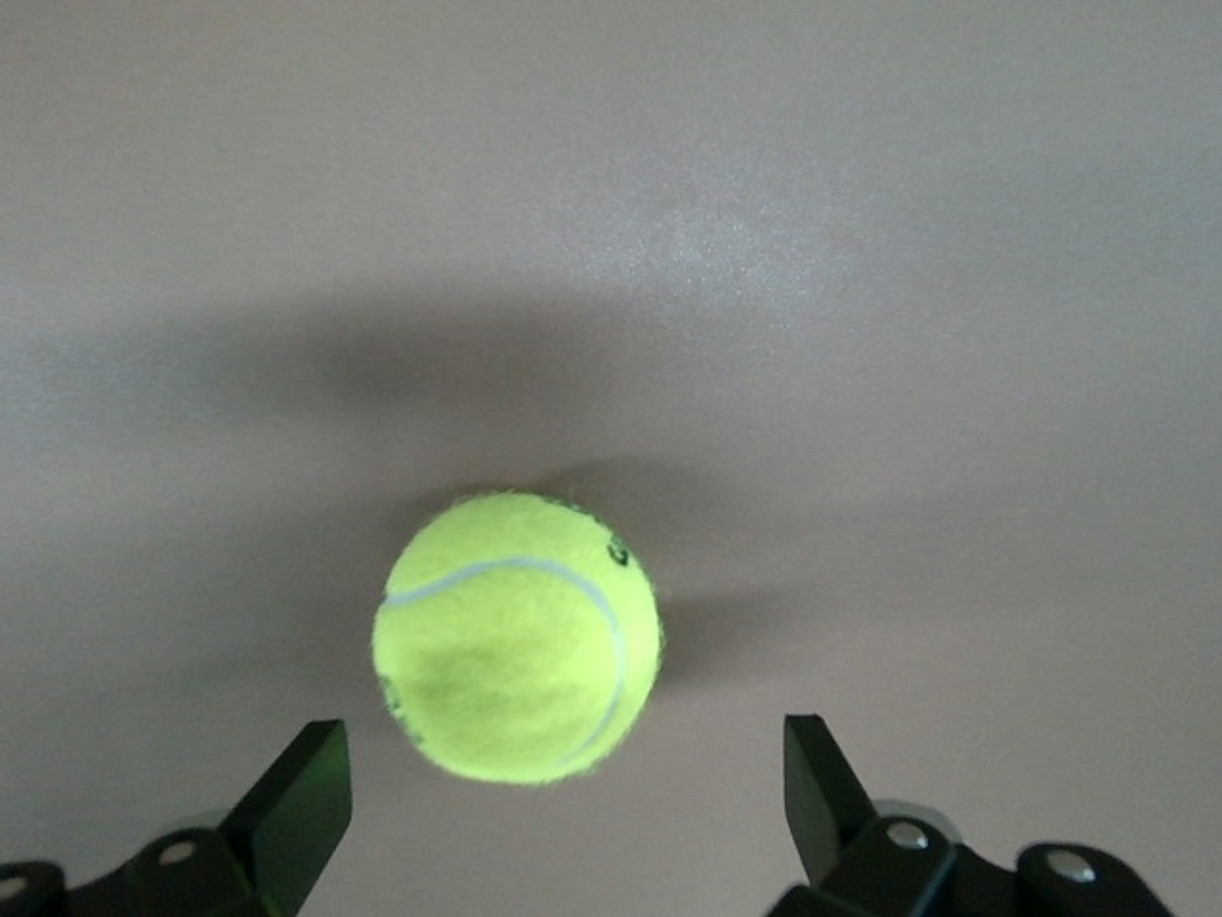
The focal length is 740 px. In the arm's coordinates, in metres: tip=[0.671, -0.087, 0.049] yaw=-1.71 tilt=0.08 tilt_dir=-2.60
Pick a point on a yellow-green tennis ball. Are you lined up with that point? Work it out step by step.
Yellow-green tennis ball: at (522, 635)
Spot straight below the gripper: (567, 730)
Offset right in the picture ≈ -0.009 m
Offset up in the picture ≈ 0.026 m
Picture right, in the arm's axes = (cos(yaw), sin(yaw)) = (cos(-1.71), sin(-1.71)) = (-0.139, -0.990)
Picture up, in the arm's axes = (-sin(yaw), cos(yaw)) = (0.990, -0.139)
Move = offset right · picture right + offset up · picture up = -0.009 · (-0.139, -0.990) + 0.026 · (0.990, -0.139) = (0.027, 0.005) m
Goal = tip + move = (0.671, -0.087) + (0.027, 0.005) = (0.698, -0.082) m
Length of the move = √(0.027² + 0.005²) = 0.027 m
Lined up (within 0.02 m)? 0.027 ≥ 0.02, so no
